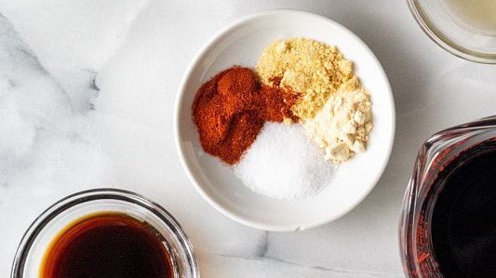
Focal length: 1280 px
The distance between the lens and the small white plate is 53 centimeters.
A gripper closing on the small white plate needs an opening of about 9 centimeters.
